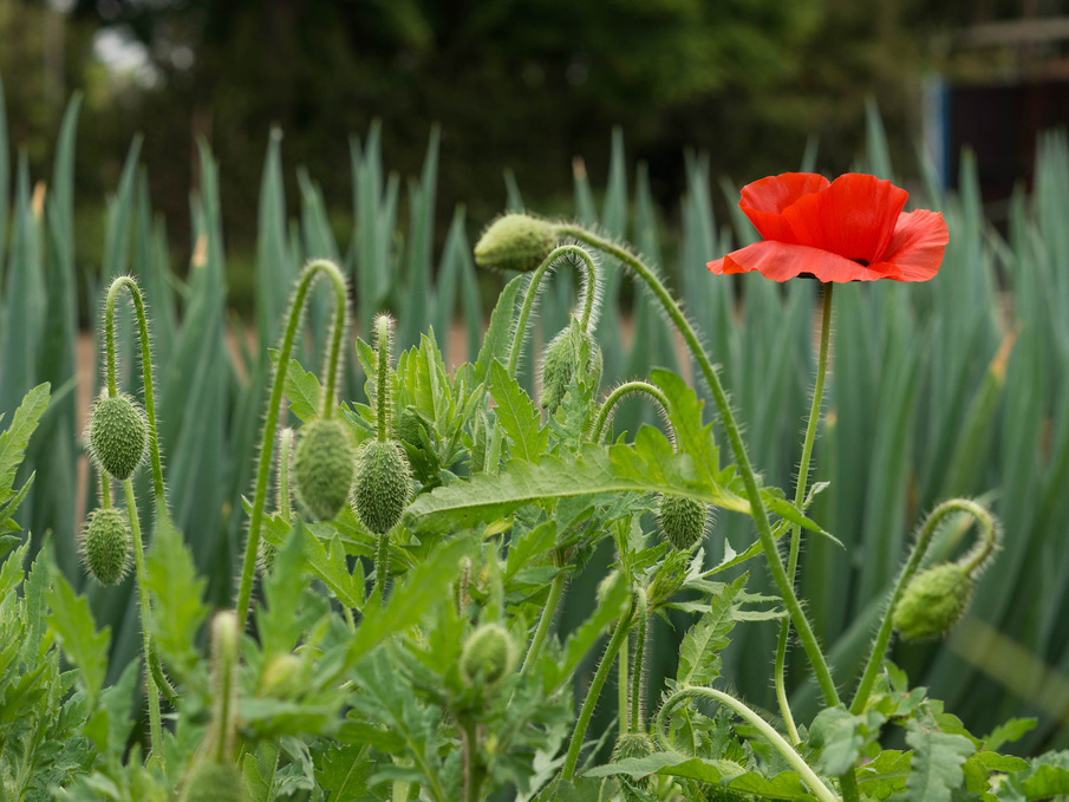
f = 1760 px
how far the green stem at x=736, y=447 from the fuzzy bud casing at x=323, y=467
Tell me briefly.
Looks like 106 millimetres.
The red poppy flower at x=838, y=232 — depth? Tell me briefly.
543 millimetres.
What's farther from the viewpoint: the fuzzy bud casing at x=323, y=467 or the red petal at x=796, y=263? Tell me briefly.
The farther one is the red petal.
What's the camera's distance to the green stem at x=736, y=447? Tell me briefly.
451 millimetres, roughly.
